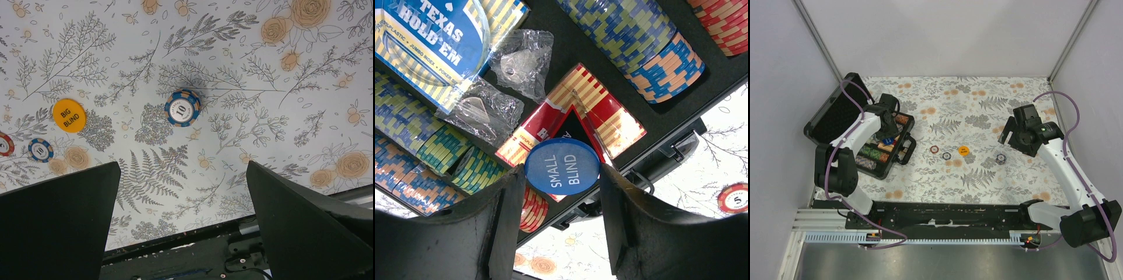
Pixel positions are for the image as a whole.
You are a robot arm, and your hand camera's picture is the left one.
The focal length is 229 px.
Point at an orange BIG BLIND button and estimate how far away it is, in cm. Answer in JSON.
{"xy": [69, 115], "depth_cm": 32.1}
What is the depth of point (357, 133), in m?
0.28
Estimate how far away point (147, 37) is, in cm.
27.3
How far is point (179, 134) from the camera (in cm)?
31.3
